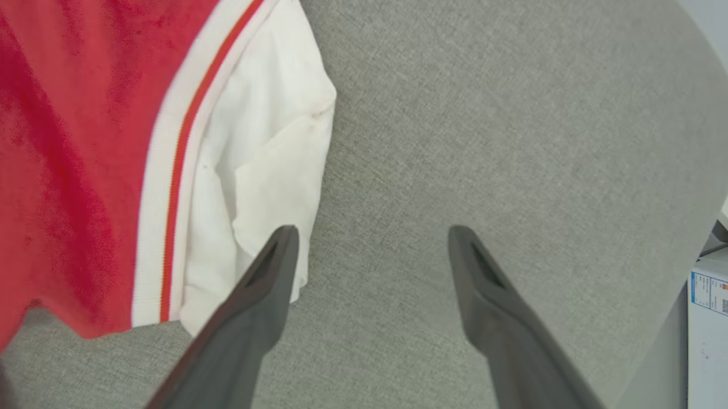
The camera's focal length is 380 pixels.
Operator: Determine whether the spot at x=667, y=29 is located at a distance greater than 0.1 meters from the camera.
1) No
2) Yes
Robot: 2
Operator: How far away does the spot at x=545, y=35 sit from the point where this was shot?
1) 0.10 meters
2) 1.05 meters
3) 0.48 meters
4) 0.22 meters
Robot: 4
Operator: What's the front-to-back distance from the spot at x=374, y=34 to the spot at x=643, y=94, relative to the camera?
1) 0.06 meters
2) 0.12 meters
3) 0.03 meters
Robot: 1
Operator: Where along the depth axis is the spot at x=6, y=232, counting from the camera?
1) 0.31 meters
2) 0.15 meters
Robot: 2
Operator: From the camera's point of view, is the spot at x=564, y=385 more than 0.04 meters away?
1) No
2) Yes
Robot: 2
Operator: How far is the spot at x=82, y=391 from where the picture was taken?
1) 0.04 meters
2) 0.17 meters
3) 0.02 meters
4) 0.08 meters
Robot: 2
